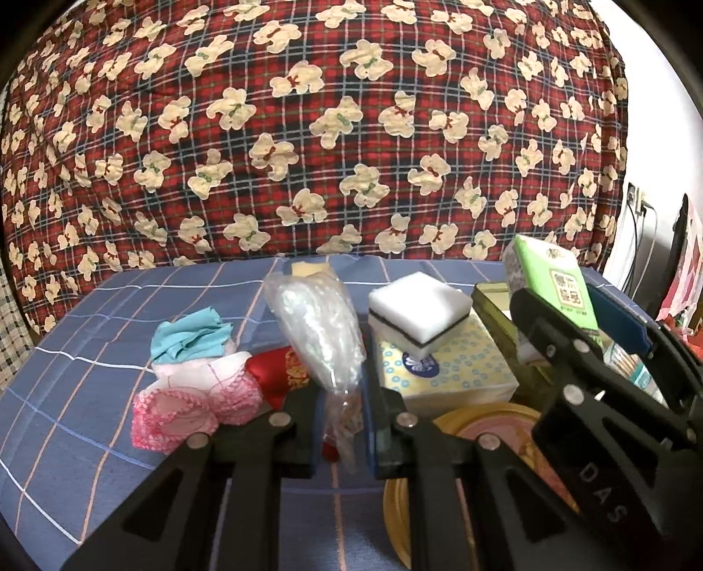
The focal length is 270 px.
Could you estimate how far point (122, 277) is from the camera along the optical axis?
15.01 inches

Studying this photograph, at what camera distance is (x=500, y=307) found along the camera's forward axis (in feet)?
0.720

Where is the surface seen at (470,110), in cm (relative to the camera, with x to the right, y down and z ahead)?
(21.0, -31.4, 32.4)

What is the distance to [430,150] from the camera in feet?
1.187

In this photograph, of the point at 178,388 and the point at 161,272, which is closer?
the point at 178,388

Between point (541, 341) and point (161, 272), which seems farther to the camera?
point (161, 272)

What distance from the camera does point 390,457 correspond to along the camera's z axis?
6.6 centimetres

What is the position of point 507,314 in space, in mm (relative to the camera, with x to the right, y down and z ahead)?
(147, 13, 209)

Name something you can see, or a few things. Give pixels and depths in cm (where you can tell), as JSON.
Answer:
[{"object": "red pouch", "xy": [280, 374], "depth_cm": 15.5}, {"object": "bear-print quilt", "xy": [307, 131], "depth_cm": 32.4}, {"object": "teal cloth", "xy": [189, 334], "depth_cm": 18.8}, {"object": "patterned tissue box", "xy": [448, 374], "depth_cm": 15.2}, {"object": "blue checked sheet", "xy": [88, 351]}]

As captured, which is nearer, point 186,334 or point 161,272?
point 186,334

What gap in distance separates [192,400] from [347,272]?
0.967 ft

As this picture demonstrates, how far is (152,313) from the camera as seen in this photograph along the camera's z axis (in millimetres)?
288

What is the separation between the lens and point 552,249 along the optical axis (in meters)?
0.115

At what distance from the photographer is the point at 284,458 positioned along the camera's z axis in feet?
0.211

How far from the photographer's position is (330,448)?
152 millimetres

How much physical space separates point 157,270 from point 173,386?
1.221 feet

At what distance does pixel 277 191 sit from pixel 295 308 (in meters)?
0.333

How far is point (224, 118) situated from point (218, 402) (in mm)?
366
